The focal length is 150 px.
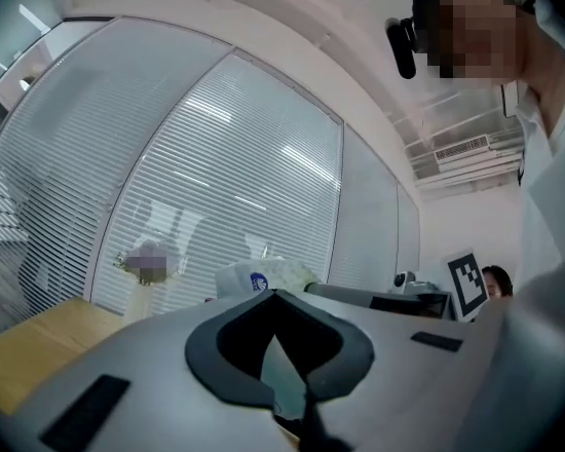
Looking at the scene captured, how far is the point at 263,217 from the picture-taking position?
2.318ft

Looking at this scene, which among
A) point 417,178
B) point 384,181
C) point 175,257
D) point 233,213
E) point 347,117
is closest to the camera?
point 175,257

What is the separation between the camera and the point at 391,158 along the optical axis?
1.678 metres

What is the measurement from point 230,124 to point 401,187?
210.4cm

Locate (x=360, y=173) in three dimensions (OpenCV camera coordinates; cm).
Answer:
(64.9, -43.3, 117.6)

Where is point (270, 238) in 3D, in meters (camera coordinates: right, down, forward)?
(-0.055, 0.060, 0.716)

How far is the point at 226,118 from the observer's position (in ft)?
2.107

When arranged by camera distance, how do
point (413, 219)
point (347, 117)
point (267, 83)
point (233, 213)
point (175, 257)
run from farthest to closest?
point (413, 219) → point (347, 117) → point (267, 83) → point (233, 213) → point (175, 257)

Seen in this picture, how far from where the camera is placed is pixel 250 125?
0.710 meters

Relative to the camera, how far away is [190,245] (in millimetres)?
538

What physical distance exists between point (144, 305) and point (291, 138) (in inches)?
39.54

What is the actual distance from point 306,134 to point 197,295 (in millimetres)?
1079

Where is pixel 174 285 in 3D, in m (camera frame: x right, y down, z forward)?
(-0.404, 0.229, 0.492)

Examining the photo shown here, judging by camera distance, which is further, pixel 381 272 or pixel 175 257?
pixel 381 272

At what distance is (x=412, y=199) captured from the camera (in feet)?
6.498

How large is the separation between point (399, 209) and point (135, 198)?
88.08 inches

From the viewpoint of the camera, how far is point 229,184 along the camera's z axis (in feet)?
2.086

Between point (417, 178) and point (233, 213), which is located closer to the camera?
point (233, 213)

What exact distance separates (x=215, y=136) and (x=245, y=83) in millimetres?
469

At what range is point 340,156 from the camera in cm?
106.8

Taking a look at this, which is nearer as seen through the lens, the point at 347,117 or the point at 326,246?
the point at 326,246

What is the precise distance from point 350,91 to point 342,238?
1.752 m

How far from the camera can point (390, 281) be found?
52.19 inches
